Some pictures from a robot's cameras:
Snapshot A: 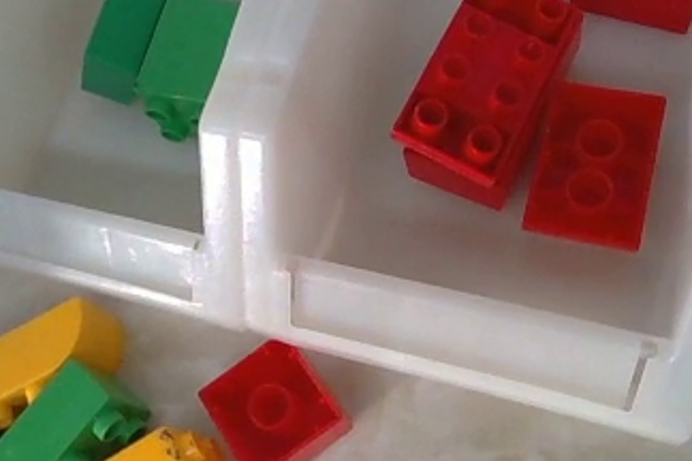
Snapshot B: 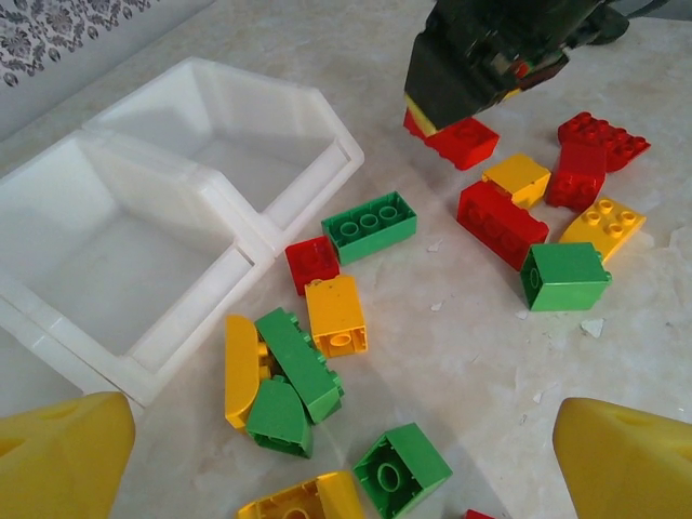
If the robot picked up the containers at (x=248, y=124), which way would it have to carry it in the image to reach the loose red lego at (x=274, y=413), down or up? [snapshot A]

down

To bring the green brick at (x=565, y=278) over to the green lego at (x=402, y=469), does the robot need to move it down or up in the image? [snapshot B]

down

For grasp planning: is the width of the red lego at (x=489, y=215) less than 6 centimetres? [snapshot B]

yes

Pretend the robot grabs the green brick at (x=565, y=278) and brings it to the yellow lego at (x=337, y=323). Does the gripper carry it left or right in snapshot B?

left

